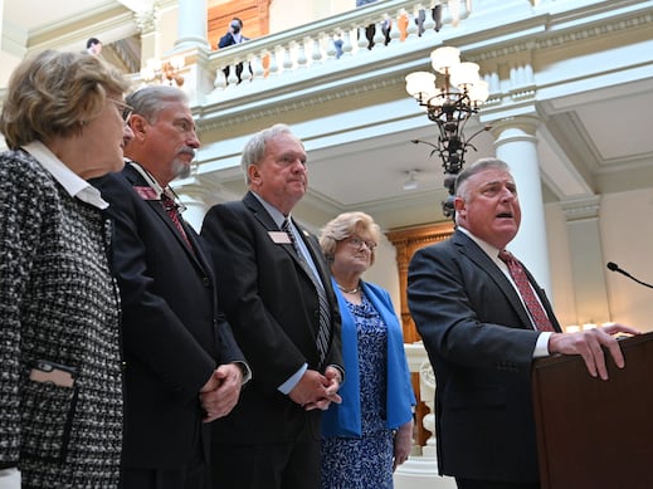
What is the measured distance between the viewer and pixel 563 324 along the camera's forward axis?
28.7 ft

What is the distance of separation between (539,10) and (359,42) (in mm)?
2056

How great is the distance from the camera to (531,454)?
1.78 m

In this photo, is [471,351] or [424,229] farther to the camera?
[424,229]

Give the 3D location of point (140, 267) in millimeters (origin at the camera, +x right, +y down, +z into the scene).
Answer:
(-456, 55, 1680)

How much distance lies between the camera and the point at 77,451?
1.21 m

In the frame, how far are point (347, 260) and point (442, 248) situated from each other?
2.82 ft

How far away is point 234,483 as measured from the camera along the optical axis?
6.30 ft

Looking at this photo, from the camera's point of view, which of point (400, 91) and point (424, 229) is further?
point (424, 229)

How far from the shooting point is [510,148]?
251 inches

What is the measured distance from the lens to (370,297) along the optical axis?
296cm

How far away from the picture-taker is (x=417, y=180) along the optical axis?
30.6 feet

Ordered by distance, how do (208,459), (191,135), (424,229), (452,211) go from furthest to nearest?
(424,229)
(452,211)
(191,135)
(208,459)

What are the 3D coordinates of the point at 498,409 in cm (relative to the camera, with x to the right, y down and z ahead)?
(46, 44, 183)

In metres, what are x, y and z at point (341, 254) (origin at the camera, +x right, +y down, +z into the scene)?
(0.06, 0.04, 2.93)

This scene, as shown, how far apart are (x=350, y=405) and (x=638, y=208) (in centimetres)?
752

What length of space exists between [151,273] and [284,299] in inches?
20.1

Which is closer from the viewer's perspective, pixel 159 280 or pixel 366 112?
pixel 159 280

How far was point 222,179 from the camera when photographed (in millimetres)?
8480

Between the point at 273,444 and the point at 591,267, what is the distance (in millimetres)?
7805

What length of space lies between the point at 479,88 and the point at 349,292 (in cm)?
319

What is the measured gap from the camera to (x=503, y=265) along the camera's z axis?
2211mm

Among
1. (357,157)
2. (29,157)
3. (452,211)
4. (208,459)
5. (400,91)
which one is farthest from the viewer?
(357,157)
